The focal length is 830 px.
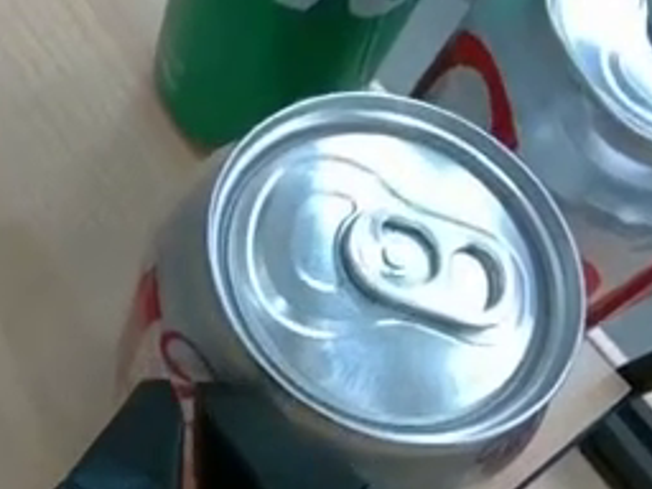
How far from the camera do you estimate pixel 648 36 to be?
156 millimetres

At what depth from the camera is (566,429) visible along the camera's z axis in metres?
0.264

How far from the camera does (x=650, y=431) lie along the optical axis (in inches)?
11.75

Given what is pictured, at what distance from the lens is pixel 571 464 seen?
1.002ft

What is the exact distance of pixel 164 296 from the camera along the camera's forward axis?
123 millimetres

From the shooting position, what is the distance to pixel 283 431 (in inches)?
3.46

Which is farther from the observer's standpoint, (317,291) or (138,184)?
(138,184)

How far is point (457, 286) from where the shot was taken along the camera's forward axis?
0.411 feet

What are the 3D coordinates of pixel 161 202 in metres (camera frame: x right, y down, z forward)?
(-0.050, -0.013, 0.250)

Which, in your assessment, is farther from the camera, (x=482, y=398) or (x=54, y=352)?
(x=54, y=352)

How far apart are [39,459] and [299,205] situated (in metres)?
0.125

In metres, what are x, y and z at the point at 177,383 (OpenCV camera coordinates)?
(-0.022, 0.021, 0.123)

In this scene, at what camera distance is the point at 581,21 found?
0.154 m

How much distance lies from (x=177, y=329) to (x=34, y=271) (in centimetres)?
12.4

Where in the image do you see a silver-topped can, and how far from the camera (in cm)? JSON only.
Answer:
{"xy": [398, 276], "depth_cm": 12.1}

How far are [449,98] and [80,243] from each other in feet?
0.394

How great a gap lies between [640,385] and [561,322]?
157 millimetres

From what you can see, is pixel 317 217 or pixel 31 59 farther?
pixel 31 59
